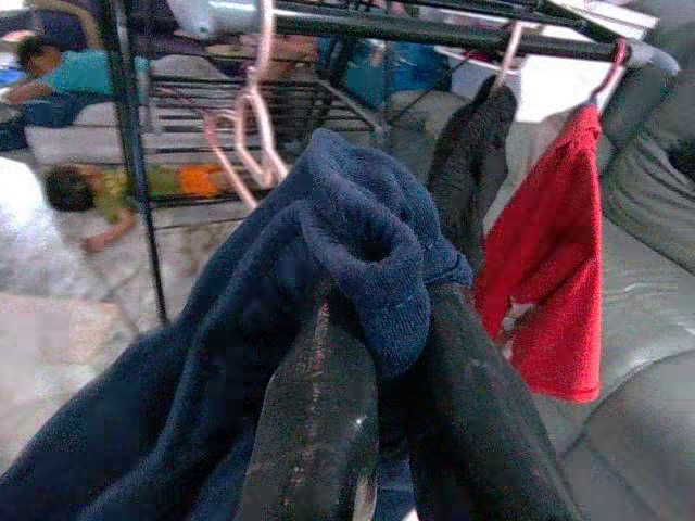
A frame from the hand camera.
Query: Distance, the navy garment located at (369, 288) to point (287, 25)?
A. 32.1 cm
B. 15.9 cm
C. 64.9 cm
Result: A. 32.1 cm
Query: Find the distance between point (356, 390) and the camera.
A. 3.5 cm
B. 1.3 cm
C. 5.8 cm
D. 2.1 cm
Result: C. 5.8 cm
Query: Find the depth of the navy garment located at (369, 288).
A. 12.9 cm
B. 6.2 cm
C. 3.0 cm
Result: B. 6.2 cm
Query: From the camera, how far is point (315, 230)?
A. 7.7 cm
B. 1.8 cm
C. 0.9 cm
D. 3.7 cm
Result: A. 7.7 cm
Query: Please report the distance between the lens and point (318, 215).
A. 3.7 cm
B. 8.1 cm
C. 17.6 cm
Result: B. 8.1 cm
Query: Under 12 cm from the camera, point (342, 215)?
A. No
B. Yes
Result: B. Yes
